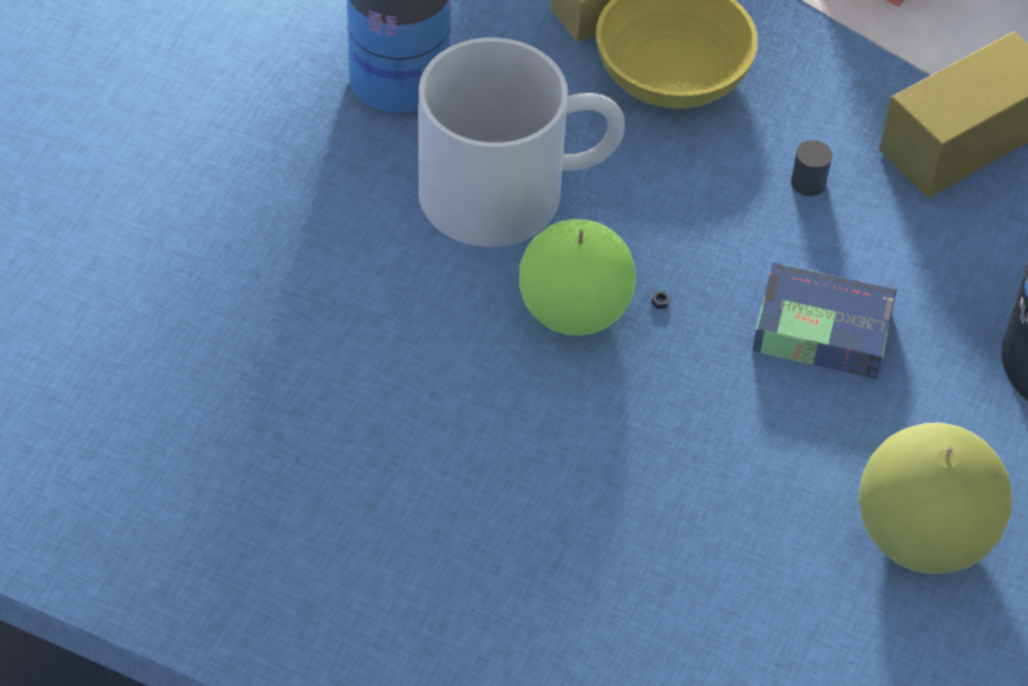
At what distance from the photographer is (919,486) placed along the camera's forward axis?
128.6 cm

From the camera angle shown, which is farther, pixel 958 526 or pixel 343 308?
pixel 343 308

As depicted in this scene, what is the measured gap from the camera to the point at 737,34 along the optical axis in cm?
155.0

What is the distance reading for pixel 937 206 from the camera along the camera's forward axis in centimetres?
149.6

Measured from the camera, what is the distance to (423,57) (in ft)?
4.878

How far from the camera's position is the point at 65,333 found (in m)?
1.415

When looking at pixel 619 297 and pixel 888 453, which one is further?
pixel 619 297

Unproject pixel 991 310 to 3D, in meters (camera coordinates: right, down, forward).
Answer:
(0.281, -0.019, 1.448)

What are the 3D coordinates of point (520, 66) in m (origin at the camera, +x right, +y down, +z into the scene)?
(0.004, -0.164, 1.456)

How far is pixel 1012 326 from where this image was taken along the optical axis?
1402 millimetres

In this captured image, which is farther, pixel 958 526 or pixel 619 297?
pixel 619 297

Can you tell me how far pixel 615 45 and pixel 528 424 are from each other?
29.0 cm

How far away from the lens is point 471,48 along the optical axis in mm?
1446

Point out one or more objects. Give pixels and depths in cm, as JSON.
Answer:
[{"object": "block", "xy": [960, 116], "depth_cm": 147.2}, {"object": "nut", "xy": [660, 296], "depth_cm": 144.4}]

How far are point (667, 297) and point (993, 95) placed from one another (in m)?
0.237

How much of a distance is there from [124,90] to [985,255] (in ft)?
1.763

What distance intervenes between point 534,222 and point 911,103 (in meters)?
0.238

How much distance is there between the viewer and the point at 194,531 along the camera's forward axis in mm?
1337
